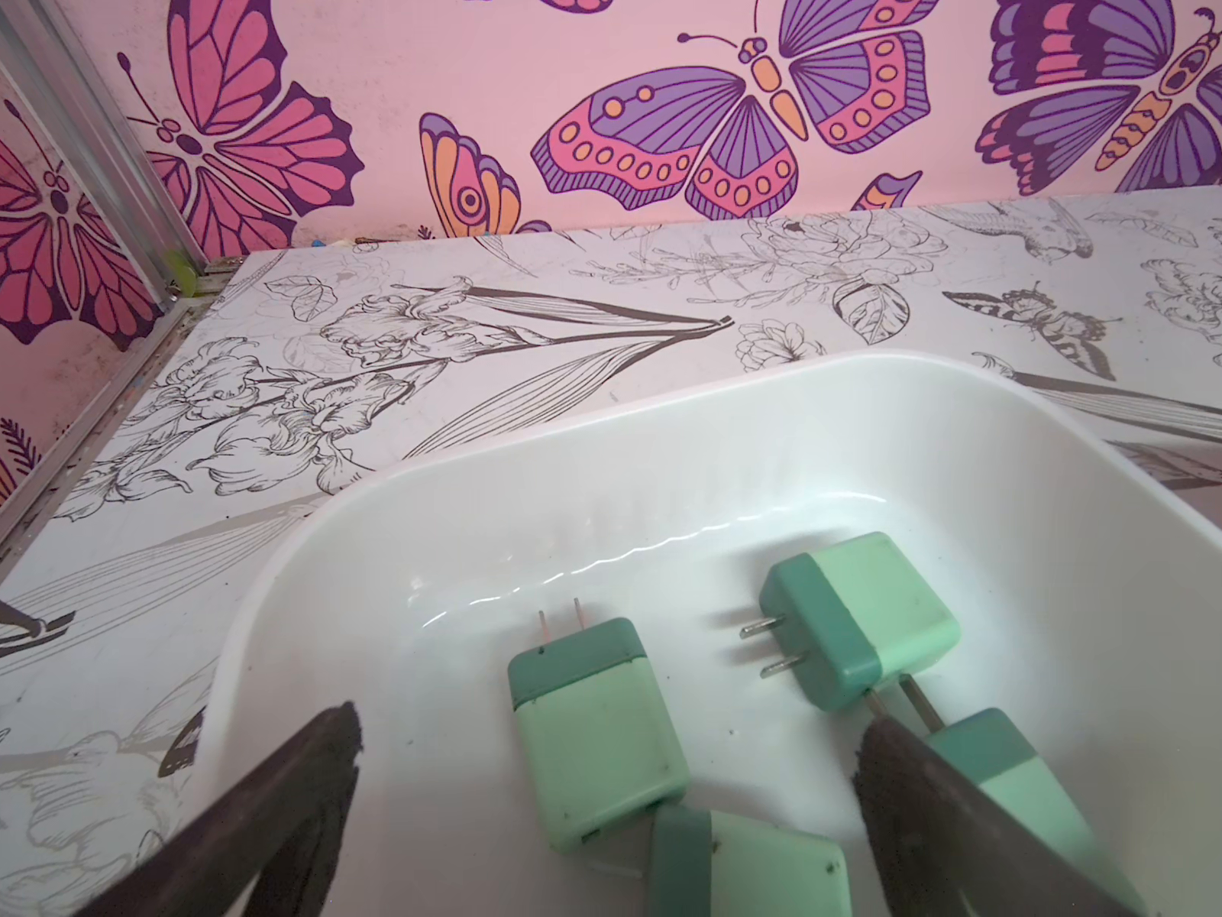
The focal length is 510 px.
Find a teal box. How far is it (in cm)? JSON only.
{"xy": [599, 743], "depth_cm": 14.0}
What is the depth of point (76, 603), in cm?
20.4
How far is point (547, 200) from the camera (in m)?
0.420
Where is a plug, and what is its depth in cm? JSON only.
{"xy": [727, 864], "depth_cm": 12.1}
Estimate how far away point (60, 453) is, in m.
0.300
